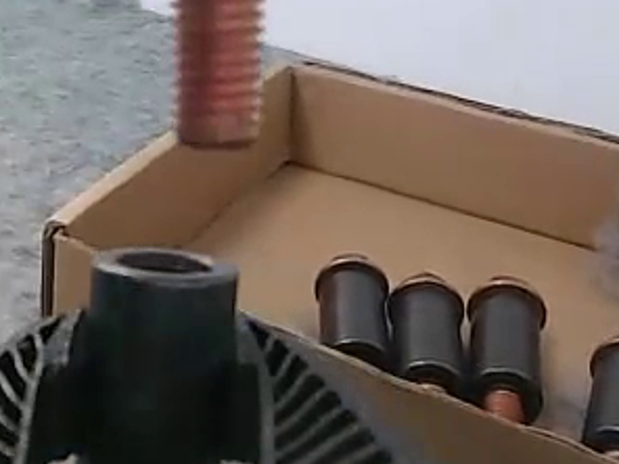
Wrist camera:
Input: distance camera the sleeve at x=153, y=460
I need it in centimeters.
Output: approximately 11.9 centimeters
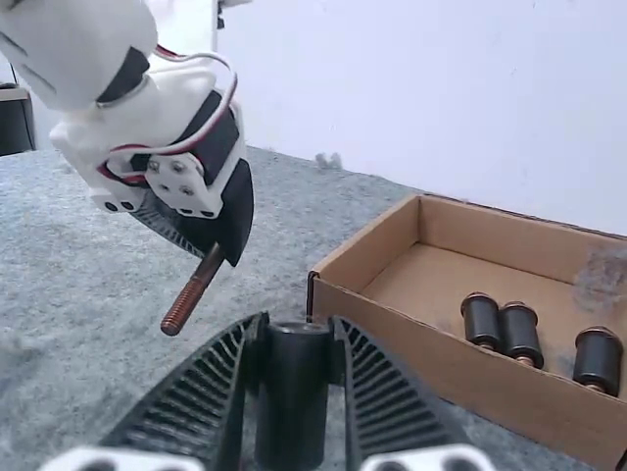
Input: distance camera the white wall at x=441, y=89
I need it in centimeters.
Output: approximately 44.9 centimeters
